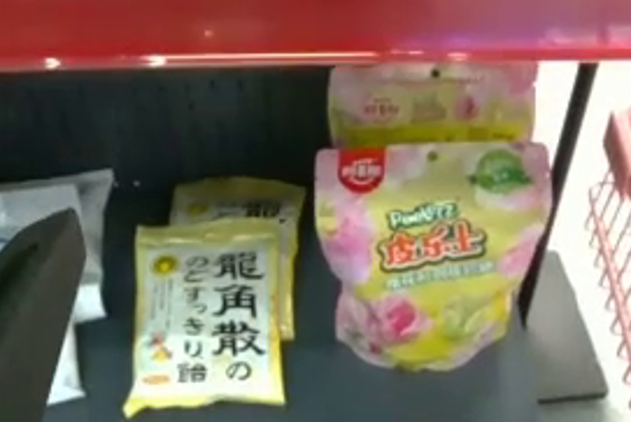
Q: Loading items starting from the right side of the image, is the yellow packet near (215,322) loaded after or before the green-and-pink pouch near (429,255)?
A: after
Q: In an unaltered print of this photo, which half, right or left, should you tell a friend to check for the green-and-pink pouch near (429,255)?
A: right
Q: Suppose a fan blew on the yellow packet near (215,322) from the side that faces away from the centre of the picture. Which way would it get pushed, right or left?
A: right
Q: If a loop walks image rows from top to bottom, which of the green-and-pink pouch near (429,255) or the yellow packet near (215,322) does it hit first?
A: the green-and-pink pouch
